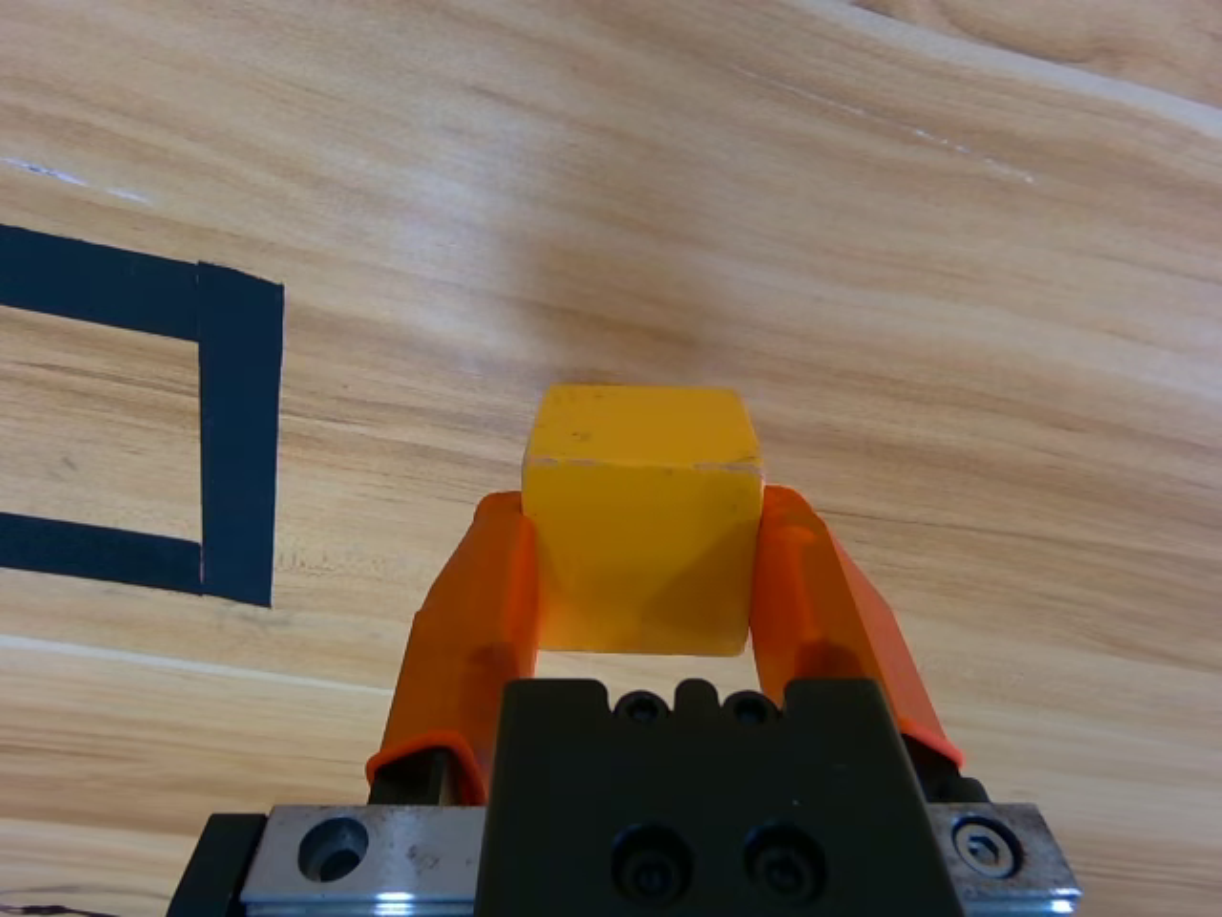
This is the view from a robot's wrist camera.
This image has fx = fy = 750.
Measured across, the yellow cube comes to 4 cm.
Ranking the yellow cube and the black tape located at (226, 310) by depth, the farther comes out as the black tape.
